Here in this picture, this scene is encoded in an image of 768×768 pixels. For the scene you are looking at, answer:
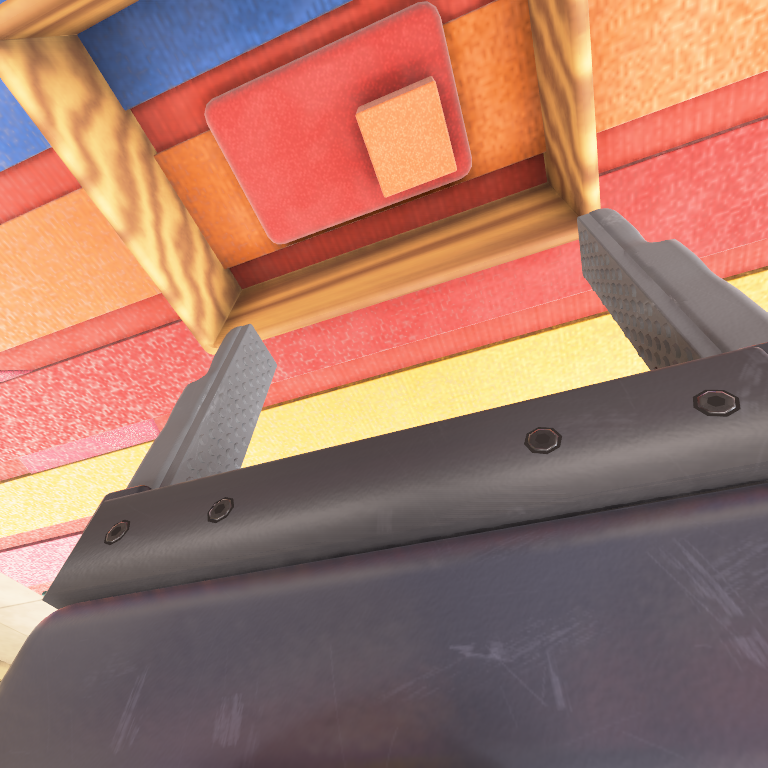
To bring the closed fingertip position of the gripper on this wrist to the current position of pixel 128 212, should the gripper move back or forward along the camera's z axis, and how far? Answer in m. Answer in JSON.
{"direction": "forward", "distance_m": 0.228}

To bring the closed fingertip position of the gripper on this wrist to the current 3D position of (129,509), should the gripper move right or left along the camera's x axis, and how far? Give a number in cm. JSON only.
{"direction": "left", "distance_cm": 5.4}

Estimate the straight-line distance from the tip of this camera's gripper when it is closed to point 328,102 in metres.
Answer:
0.32

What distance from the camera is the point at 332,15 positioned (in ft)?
1.23

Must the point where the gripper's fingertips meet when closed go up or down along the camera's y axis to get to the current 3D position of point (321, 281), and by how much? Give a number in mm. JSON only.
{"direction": "up", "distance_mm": 78}

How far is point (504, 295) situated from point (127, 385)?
0.51m

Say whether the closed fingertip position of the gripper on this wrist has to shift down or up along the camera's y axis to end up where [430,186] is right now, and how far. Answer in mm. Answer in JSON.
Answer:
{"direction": "up", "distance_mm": 161}

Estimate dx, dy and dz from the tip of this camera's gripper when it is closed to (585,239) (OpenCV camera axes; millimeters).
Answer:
(49, -12, -25)

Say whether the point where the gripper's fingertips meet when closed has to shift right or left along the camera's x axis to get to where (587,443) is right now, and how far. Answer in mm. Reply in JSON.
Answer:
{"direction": "right", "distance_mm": 18}

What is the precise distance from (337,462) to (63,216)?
21.78 inches

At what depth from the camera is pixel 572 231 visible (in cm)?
37.1

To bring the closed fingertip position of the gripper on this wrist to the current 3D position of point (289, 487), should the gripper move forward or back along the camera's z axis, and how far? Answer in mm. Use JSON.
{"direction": "back", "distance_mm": 83}

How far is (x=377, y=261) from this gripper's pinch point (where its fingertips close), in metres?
0.32

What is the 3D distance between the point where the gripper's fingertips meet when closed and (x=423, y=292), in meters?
0.38

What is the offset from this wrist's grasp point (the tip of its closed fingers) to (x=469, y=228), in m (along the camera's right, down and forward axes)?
(0.075, -0.123, 0.287)

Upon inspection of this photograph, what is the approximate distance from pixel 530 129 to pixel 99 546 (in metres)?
0.47

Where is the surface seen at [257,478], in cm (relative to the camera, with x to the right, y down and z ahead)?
(-2.1, 1.6, 7.5)

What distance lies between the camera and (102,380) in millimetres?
616

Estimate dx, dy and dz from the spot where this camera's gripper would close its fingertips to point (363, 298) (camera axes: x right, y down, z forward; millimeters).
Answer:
(-27, -49, 259)

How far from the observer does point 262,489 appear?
0.07m
